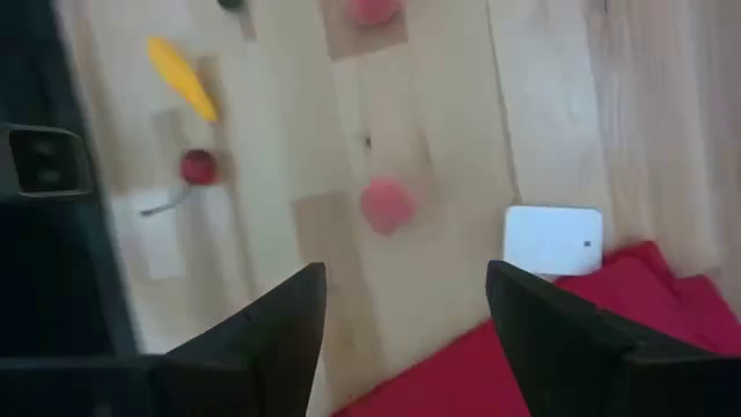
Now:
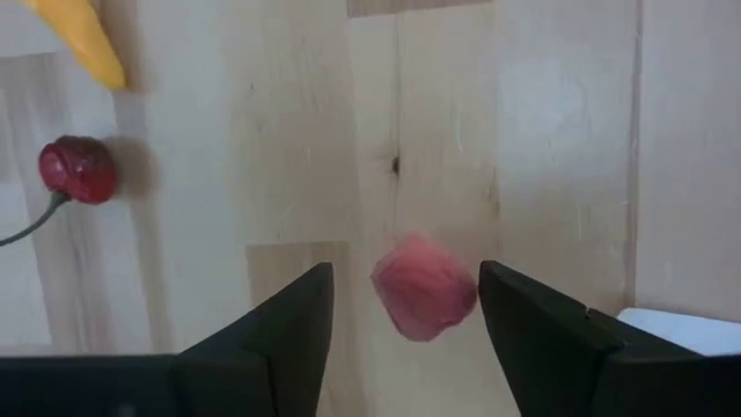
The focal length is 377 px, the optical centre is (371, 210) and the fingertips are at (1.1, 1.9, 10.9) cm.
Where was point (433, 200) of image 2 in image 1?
[391, 158]
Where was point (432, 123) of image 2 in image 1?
[385, 115]
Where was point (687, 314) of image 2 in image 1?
[553, 206]
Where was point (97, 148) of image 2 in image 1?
[206, 155]
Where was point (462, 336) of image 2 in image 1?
[412, 231]
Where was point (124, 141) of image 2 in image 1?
[218, 151]
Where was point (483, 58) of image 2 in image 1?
[409, 75]
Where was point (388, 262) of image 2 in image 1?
[367, 194]
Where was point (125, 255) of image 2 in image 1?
[224, 214]
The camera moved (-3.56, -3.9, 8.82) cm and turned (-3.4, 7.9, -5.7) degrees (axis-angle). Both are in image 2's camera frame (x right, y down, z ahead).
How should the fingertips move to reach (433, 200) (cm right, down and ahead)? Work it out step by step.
Match in image 1: (391, 158)
Lens distortion: small
With the camera's turn undone = (391, 158) rotated by (3.4, -7.9, 5.7) degrees = (345, 135)
Disparity in x = 345 − 433 = -88 px
Pixels from centre = 345 − 371 = -26 px
Depth = (focal length × move right − pixels from centre × move ahead) / disparity = (377 × (-3.56) − (-26) × 8.82) / (-88) = (-1342.12 − (-229.32)) / (-88) = -1112.8 / (-88) = 12.6 cm
Right of the camera = (x − centre x) × depth / focal length = (433 − 371) × 12.6 / 377 = 2.1 cm
Down from the camera = (y − centre y) × depth / focal length = (200 − 210) × 12.6 / 377 = -0.3 cm
Offset = (right, down, depth) − fingertips = (2.1, -0.3, 12.6) − (1.1, 1.9, 10.9) = (1.0, -2.2, 1.7) cm
Between the fingers? no
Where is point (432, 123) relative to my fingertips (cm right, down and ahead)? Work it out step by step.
Match in image 1: (385, 115)
Lens distortion: small
With the camera's turn undone = (385, 115) rotated by (3.4, -7.9, 5.7) degrees = (343, 90)
Disparity in x = 343 − 432 = -89 px
Pixels from centre = 343 − 371 = -28 px
Depth = (focal length × move right − pixels from centre × move ahead) / disparity = (377 × (-3.56) − (-28) × 8.82) / (-89) = (-1342.12 − (-246.96)) / (-89) = -1095.16 / (-89) = 12.3 cm
Right of the camera = (x − centre x) × depth / focal length = (432 − 371) × 12.3 / 377 = 2.0 cm
Down from the camera = (y − centre y) × depth / focal length = (123 − 210) × 12.3 / 377 = -2.8 cm
Offset = (right, down, depth) − fingertips = (2.0, -2.8, 12.3) − (1.1, 1.9, 10.9) = (0.9, -4.7, 1.4) cm
Between the fingers? no
